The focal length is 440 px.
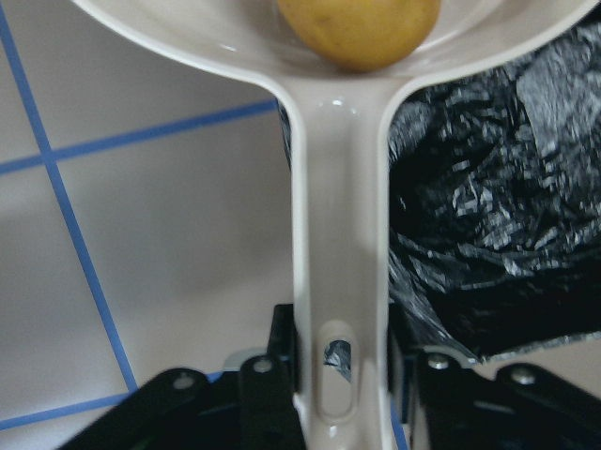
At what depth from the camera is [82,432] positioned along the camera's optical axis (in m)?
0.09

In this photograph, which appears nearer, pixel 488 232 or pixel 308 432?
pixel 308 432

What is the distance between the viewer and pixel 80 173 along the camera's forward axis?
0.38 m

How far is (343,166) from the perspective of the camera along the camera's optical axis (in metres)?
0.14

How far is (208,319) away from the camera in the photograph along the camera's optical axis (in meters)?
0.41

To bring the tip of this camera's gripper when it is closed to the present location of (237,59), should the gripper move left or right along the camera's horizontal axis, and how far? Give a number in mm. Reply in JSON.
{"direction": "left", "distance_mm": 37}

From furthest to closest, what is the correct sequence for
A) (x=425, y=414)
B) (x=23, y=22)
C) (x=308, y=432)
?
(x=23, y=22)
(x=308, y=432)
(x=425, y=414)

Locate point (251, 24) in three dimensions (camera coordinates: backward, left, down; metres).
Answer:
(-0.179, 0.023, -0.081)

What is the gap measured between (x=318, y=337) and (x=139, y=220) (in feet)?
0.95

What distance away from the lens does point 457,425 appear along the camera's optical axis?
80 mm

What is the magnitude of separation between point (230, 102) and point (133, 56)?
0.282ft

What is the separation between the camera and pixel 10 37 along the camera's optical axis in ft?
1.16

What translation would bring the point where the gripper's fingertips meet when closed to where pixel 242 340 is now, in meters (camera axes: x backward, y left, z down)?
(-0.253, 0.073, 0.072)

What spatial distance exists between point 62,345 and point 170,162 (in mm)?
203

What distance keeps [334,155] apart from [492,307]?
0.27 metres

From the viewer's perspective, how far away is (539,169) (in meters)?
0.35

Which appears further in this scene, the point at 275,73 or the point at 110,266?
the point at 110,266

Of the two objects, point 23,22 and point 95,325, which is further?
point 95,325

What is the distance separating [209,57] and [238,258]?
10.61 inches

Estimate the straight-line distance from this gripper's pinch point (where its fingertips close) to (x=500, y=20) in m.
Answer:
0.13

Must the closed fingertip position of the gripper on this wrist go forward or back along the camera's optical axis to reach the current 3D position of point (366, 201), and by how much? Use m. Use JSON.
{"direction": "back", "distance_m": 0.019}

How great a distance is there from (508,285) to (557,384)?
0.910ft

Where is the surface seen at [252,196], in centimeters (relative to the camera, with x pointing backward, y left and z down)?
(-38.5, 4.9, -2.4)

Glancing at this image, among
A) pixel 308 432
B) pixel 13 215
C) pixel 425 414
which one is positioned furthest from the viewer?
pixel 13 215

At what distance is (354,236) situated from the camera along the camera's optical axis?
5.66 inches

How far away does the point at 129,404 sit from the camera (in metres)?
0.10

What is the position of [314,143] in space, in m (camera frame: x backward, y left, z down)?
(-0.143, -0.002, -0.026)
